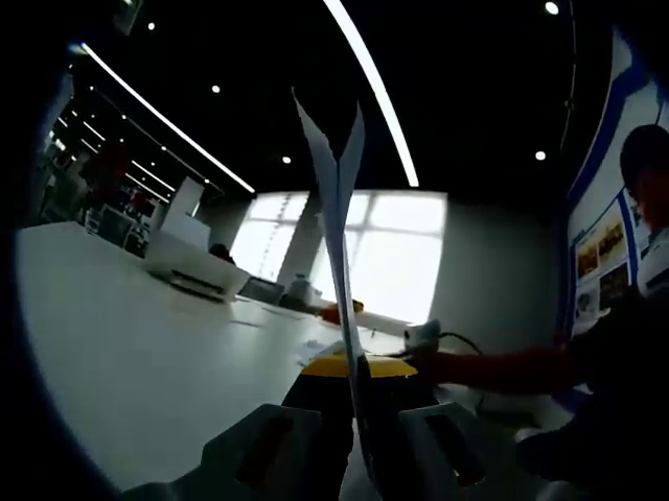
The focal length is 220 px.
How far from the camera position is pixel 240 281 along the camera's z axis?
78.8 cm

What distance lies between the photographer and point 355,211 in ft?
10.670

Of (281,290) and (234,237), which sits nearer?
(281,290)

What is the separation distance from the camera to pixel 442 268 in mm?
2390

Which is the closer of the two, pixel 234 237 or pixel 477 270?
pixel 477 270

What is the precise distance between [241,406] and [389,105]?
207.0 cm

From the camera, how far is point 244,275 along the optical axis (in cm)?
79.2

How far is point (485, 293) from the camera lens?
206.3 cm

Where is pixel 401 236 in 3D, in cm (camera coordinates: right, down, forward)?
(62.4, -18.4, 277.9)

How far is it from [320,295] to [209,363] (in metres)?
2.484

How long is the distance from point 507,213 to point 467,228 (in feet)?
1.993

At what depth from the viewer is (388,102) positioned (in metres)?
1.577

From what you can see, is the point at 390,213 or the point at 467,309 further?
the point at 390,213

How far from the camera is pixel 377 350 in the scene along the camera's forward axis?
82.0 centimetres

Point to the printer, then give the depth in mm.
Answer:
(197,267), 637 mm

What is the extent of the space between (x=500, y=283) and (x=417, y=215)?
1372mm

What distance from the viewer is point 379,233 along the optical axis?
292.7 centimetres

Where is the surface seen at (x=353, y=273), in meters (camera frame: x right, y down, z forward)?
(0.008, 0.300, 2.845)
